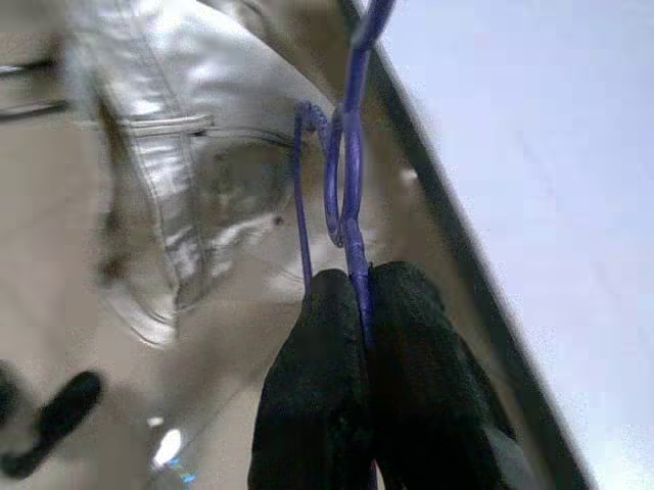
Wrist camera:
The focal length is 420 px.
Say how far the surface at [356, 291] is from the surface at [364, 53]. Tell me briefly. Best guess: 4.8 cm.
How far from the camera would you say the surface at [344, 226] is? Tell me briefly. 10.2 cm or so.
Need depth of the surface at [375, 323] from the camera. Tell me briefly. Somewhere near 7.5 cm.
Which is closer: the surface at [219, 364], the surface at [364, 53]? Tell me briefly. Closer: the surface at [364, 53]
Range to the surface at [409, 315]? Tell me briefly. Approximately 7.1 cm.
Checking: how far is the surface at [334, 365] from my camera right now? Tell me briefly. Depth: 6.3 cm.
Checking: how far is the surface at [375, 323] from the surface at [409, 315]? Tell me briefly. approx 0.7 cm
